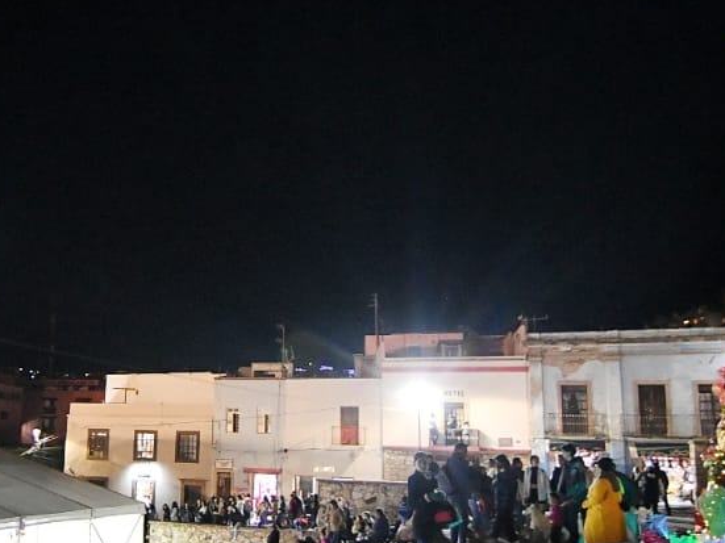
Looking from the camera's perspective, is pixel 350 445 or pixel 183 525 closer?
pixel 183 525

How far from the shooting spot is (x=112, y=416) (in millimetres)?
30532

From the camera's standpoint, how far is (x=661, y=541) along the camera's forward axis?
9510 millimetres

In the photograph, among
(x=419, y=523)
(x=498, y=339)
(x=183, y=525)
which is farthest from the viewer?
(x=498, y=339)

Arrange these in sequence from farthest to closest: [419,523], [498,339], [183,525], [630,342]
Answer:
[498,339]
[630,342]
[183,525]
[419,523]

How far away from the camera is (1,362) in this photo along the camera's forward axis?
2362 inches

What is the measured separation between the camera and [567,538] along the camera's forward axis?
1179 centimetres

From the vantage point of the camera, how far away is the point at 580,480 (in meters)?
11.9

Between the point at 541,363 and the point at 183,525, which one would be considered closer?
the point at 183,525

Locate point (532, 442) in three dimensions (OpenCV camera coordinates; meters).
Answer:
(5.46, 5.96, 26.60)

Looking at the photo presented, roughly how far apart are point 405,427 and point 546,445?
4.81 m

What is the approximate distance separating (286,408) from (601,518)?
20.7m

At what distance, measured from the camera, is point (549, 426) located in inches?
1038

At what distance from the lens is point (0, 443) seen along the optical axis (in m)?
42.6

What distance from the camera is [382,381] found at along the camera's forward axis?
28506 mm

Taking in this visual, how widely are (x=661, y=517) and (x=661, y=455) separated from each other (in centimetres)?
1581

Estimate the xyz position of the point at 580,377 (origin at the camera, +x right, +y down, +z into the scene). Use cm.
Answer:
(695, 372, 2670)

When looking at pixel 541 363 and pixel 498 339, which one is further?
pixel 498 339

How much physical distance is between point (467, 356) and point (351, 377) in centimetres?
481

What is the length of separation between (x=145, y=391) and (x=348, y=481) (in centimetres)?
1057

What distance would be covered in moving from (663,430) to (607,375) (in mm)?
2318

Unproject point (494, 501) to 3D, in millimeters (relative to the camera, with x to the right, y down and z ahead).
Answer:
(2348, 4445, 14598)

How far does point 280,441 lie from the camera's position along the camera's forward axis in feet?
94.5
